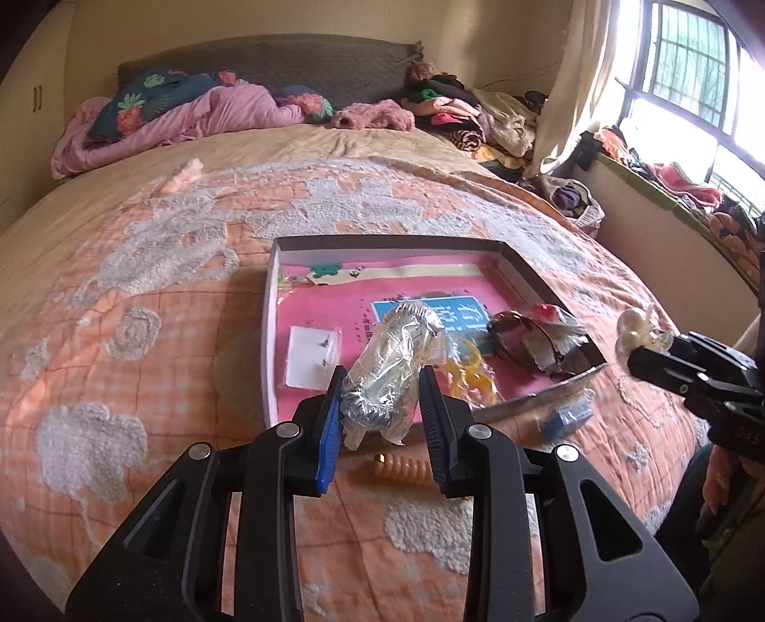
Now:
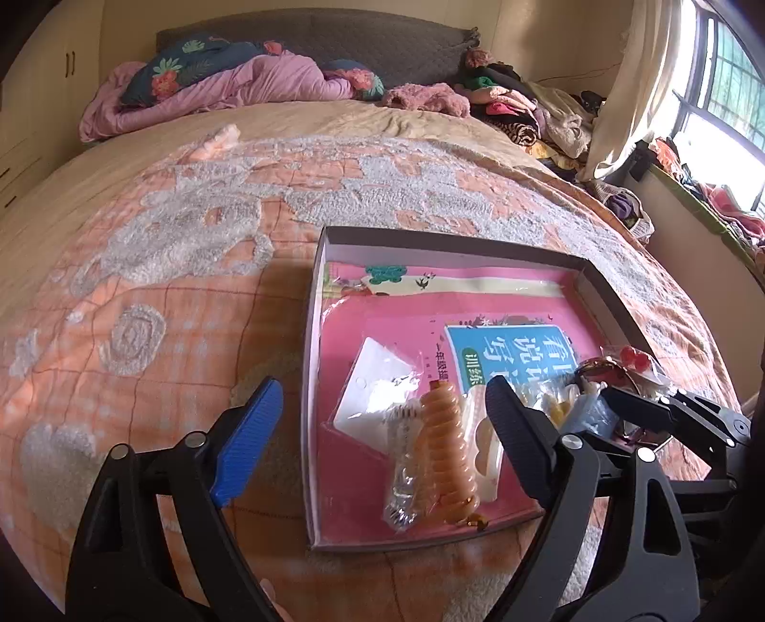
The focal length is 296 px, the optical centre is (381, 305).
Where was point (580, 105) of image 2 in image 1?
[524, 106]
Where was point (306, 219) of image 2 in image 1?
[263, 235]
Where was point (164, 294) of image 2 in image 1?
[158, 297]
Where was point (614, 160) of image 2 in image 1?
[558, 154]
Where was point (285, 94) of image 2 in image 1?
[240, 123]
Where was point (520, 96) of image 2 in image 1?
[463, 104]
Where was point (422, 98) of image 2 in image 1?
[369, 116]
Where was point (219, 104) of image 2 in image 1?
[180, 137]
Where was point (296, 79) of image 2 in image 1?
[250, 107]
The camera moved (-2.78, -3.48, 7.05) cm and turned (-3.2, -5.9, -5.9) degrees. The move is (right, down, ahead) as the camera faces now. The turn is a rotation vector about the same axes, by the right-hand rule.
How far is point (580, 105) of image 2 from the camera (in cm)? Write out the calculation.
Match in image 1: (524, 106)
Lens distortion: too large to triangulate
Estimated depth ≈ 122.7 cm
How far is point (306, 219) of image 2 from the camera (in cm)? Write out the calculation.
Match in image 1: (263, 235)
Lens distortion: too large to triangulate
Estimated depth ≈ 30.4 cm
